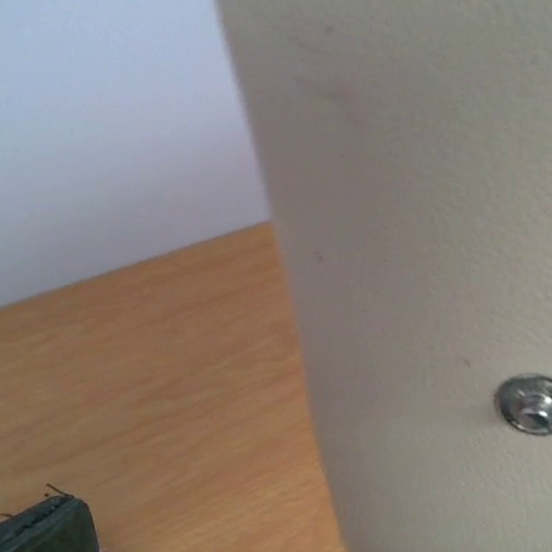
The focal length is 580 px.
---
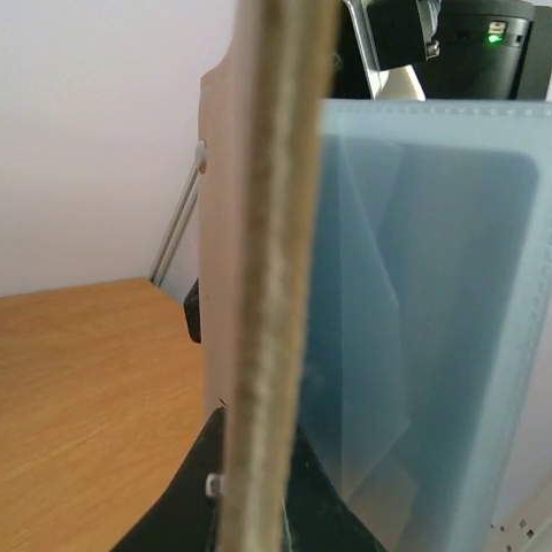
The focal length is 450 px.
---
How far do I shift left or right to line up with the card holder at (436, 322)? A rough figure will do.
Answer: Roughly 4 cm right for the card holder at (436, 322).
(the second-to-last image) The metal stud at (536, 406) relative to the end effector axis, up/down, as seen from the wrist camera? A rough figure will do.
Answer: It's 3 cm up.
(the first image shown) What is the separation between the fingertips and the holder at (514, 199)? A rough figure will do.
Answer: The fingertips are 6 cm from the holder at (514, 199).
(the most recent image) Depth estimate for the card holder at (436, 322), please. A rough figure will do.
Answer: Close to 9 cm.
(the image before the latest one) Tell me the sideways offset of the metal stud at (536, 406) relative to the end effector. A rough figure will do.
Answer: My estimate is 2 cm right.
